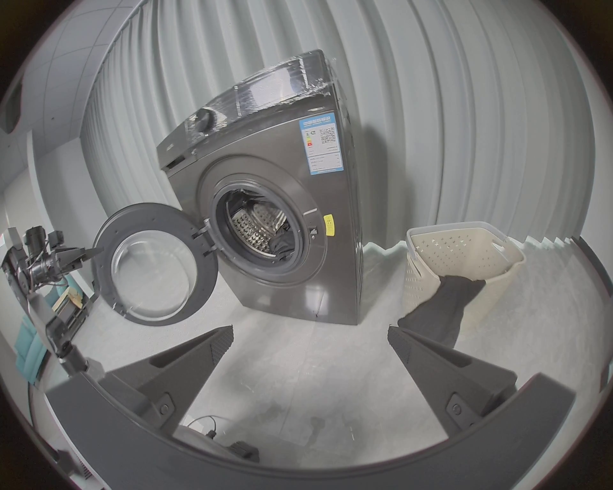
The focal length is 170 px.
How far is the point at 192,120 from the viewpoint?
309 mm

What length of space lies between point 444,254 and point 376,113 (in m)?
0.673

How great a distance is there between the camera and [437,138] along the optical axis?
1.801 feet

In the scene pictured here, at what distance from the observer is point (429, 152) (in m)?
0.613

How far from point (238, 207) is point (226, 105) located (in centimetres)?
53.1

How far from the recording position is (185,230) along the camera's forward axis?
0.468 meters

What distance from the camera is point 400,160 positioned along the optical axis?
69.8 centimetres

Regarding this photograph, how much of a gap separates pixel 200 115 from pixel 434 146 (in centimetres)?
90.0

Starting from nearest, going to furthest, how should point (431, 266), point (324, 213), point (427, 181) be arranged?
1. point (324, 213)
2. point (431, 266)
3. point (427, 181)

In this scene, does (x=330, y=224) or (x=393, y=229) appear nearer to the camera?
(x=330, y=224)

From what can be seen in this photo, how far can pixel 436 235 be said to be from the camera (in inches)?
20.01

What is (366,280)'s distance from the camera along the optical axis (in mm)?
825

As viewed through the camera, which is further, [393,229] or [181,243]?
[393,229]

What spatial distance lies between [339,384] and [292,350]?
22.7cm

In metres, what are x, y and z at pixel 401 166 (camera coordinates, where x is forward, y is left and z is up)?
(0.716, -0.471, 0.391)

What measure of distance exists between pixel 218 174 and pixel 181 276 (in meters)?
0.374

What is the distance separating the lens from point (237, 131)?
303 millimetres

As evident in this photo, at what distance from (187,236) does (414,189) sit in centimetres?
104.8

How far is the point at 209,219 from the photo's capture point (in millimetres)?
513

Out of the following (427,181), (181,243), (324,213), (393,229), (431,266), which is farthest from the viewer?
(393,229)

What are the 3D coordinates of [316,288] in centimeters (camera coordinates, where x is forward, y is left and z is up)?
(53.4, -3.1, -14.5)

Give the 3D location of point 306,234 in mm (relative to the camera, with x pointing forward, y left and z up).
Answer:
(428, 1, 26)

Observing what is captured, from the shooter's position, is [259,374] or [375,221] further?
[375,221]
